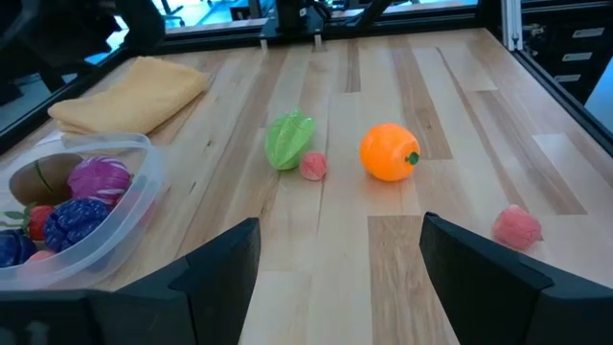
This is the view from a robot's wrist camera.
Could the robot's hand more easily wrap fully around the ball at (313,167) than around the orange toy fruit at (390,151)? Format: JSON
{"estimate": "yes"}
Would placing the ball require more free space than placing the orange toy fruit at (390,151)? Format: JSON
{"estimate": "no"}
